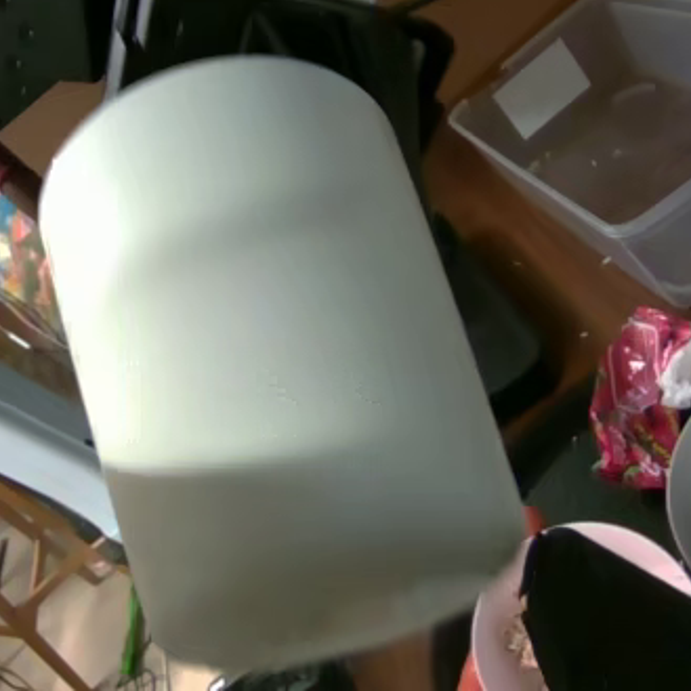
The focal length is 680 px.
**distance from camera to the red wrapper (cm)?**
43.0 cm

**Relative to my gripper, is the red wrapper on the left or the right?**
Right

